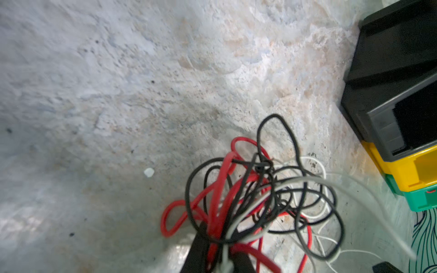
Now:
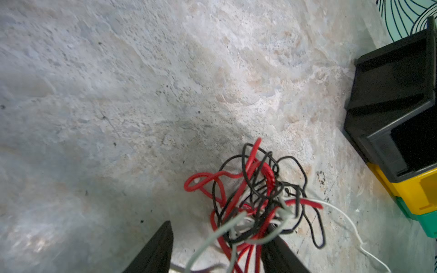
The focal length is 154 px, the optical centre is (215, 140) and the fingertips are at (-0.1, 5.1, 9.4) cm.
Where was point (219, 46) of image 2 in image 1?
out of view
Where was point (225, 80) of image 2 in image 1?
[192, 37]
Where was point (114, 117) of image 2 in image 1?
[3, 89]
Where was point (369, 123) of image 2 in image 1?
[369, 97]
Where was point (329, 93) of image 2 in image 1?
[327, 61]
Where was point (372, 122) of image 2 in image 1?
[373, 96]
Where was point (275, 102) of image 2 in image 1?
[262, 70]
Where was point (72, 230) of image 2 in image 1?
out of view
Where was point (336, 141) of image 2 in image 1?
[332, 118]
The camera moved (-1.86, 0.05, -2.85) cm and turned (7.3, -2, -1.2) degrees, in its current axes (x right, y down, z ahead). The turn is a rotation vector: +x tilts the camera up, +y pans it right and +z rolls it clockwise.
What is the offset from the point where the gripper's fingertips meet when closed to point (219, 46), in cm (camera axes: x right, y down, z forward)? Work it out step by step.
Match in image 1: out of view, so can't triangulate
Estimated depth ≈ 13.1 cm
Right of the camera ≈ 0.3 cm
Down from the camera ≈ -7.4 cm
Offset = (right, down, depth) - fingertips = (0.3, -7.4, 13.1) - (-0.1, 5.1, 9.4) = (0.4, -12.5, 3.7) cm
Between the fingers? no
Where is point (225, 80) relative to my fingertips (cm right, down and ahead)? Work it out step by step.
Match in image 1: (192, 37)
Lens distortion: small
Corrected for the turn = (192, 37) rotated by (-7.3, 2, 1.2) degrees = (201, 63)
Shift in x = 201 - 225 = -24 px
Pixels from centre = 201 - 215 = -14 px
Depth = (focal length × move right - pixels from centre × move ahead) / shift = (154 × (-1.86) - (-14) × (-2.85)) / (-24) = (-286.44 - 39.9) / (-24) = -326.34 / (-24) = 13.6 cm
Right of the camera ≈ 0.9 cm
Down from the camera ≈ -4.9 cm
Offset = (right, down, depth) - fingertips = (0.9, -4.9, 13.6) - (-0.1, 5.1, 9.4) = (1.0, -10.0, 4.2) cm
Between the fingers? no
